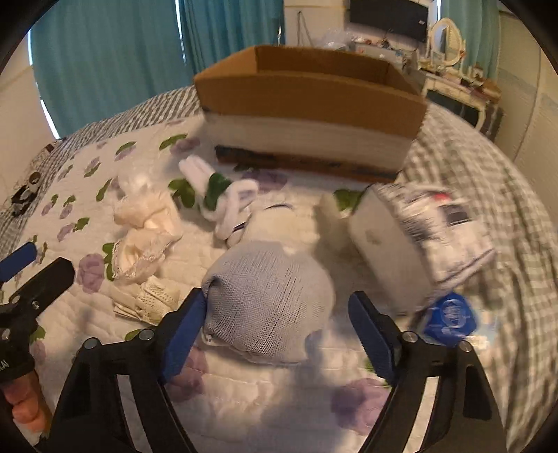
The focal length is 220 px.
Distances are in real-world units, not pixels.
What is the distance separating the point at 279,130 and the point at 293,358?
0.19 m

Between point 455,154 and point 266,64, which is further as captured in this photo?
point 266,64

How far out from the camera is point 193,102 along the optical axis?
36.9cm

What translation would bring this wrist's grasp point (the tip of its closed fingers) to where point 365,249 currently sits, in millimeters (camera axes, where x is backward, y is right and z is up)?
(-9, 59, 26)

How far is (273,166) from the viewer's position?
0.769 feet

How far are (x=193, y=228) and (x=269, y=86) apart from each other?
0.15m

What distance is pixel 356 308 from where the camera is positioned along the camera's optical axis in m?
0.10

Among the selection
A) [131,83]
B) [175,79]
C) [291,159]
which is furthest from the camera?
[175,79]

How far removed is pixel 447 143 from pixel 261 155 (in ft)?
0.93

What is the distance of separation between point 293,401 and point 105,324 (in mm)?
158

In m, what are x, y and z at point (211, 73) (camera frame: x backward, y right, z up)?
(-0.171, -0.070, 0.168)

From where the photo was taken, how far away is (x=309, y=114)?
0.17 meters

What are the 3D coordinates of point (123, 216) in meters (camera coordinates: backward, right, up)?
(-0.145, -0.128, 0.014)

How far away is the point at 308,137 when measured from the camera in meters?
0.19

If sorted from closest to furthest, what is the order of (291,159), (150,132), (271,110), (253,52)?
(271,110) < (291,159) < (253,52) < (150,132)

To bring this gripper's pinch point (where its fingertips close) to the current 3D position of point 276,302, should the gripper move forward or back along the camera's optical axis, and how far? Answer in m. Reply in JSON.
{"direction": "back", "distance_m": 0.027}

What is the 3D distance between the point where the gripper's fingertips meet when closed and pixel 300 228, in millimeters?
80

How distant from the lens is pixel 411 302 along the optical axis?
99 mm

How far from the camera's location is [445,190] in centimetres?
13.2

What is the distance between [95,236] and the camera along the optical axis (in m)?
0.18

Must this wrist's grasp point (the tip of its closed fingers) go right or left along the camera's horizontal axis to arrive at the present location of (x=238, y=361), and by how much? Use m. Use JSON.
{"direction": "left", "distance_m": 0.027}

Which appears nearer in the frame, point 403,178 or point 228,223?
point 228,223

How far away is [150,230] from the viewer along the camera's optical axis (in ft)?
0.45

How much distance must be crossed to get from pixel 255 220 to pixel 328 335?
0.10 m

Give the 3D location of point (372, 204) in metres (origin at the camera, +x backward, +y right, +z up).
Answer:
(-0.128, 0.060, 0.019)

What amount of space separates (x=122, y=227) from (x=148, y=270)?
0.371 ft

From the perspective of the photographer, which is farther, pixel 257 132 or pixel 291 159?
pixel 291 159
